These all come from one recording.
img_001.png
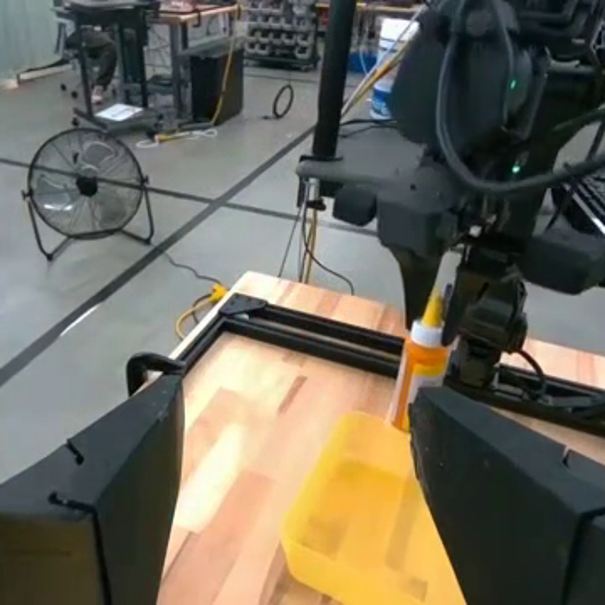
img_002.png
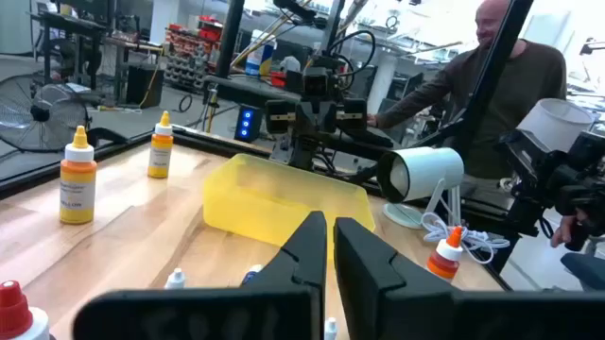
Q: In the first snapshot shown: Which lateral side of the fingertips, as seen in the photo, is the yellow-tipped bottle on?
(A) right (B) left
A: A
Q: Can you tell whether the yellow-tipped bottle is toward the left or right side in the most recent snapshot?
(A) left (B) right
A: A
